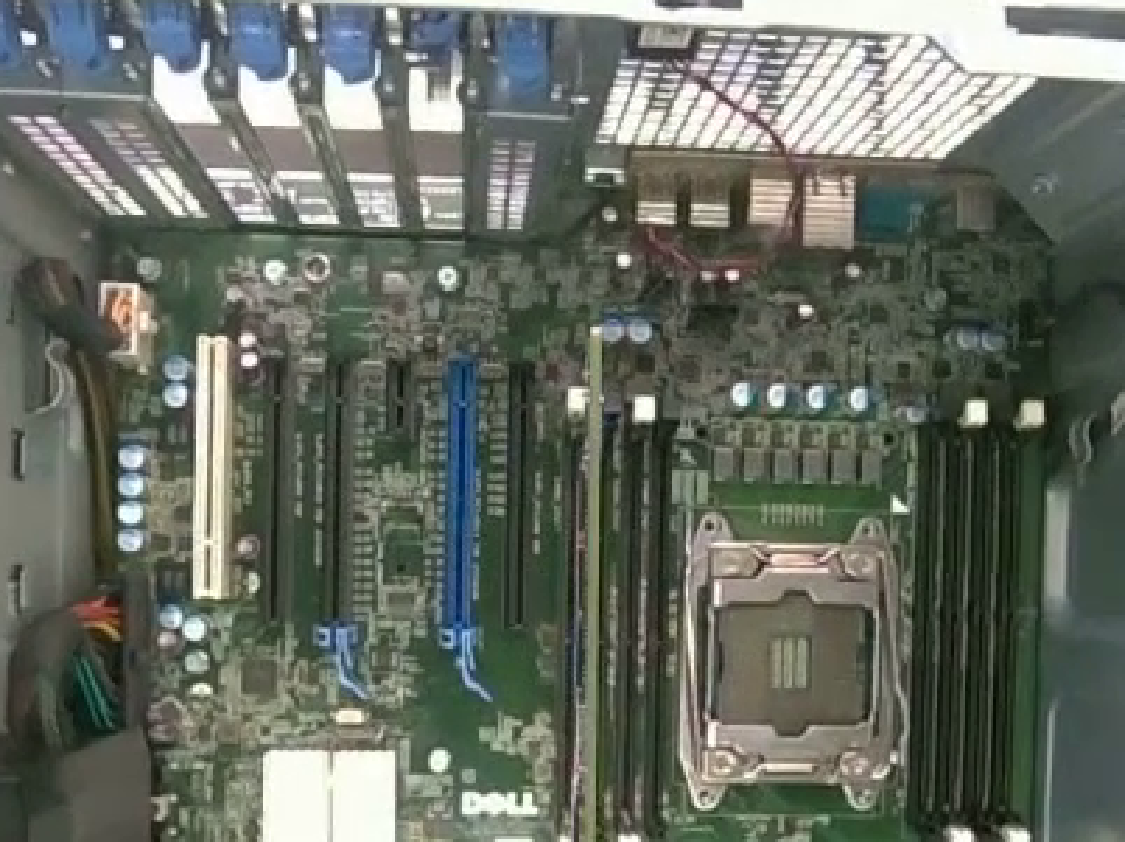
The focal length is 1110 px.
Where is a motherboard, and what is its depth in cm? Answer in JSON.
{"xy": [547, 546], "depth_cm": 37.8}
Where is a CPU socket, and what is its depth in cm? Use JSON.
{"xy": [787, 644], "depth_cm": 38.3}
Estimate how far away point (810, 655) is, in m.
0.38
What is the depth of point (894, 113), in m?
0.31
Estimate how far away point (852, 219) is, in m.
0.35
